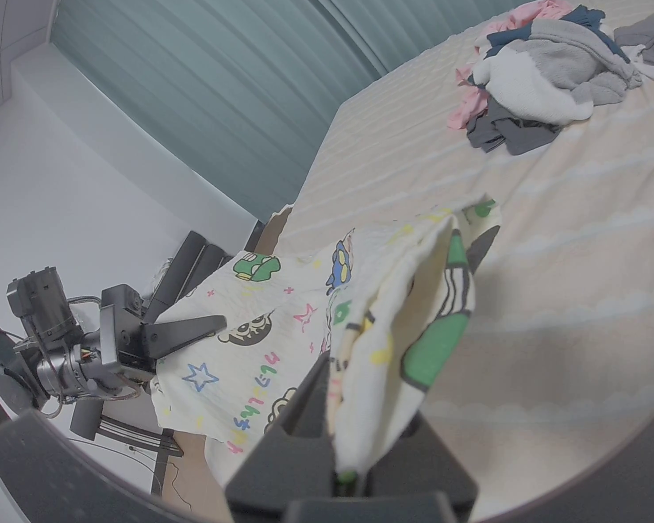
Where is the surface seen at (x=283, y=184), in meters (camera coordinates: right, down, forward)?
(-0.361, -0.620, 1.788)

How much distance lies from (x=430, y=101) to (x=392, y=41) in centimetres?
78.4

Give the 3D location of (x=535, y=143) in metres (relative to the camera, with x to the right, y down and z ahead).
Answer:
(0.277, -0.149, 0.207)

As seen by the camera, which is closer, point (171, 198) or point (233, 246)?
point (171, 198)

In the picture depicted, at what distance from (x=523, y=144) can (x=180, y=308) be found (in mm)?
446

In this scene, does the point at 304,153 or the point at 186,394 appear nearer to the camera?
the point at 186,394

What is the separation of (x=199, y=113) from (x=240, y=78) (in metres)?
0.424

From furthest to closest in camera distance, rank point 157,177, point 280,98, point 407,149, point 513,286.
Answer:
1. point 157,177
2. point 280,98
3. point 407,149
4. point 513,286

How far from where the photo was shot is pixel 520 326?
0.159 m

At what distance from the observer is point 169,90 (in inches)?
44.72

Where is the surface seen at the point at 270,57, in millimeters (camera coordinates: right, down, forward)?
(-345, -1124, 972)

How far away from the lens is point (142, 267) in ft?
4.782

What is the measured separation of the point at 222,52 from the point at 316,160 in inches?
40.41

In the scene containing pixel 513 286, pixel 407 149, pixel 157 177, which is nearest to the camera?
pixel 513 286

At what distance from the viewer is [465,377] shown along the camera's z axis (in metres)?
0.175

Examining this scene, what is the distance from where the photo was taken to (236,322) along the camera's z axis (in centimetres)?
19.4

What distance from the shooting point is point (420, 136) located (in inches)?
16.00

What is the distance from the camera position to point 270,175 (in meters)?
1.721

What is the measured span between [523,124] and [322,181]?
512 millimetres

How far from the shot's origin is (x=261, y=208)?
2.041m

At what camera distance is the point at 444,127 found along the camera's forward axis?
364mm

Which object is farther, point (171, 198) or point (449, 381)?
point (171, 198)

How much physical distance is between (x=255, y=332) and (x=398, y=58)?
1361 mm
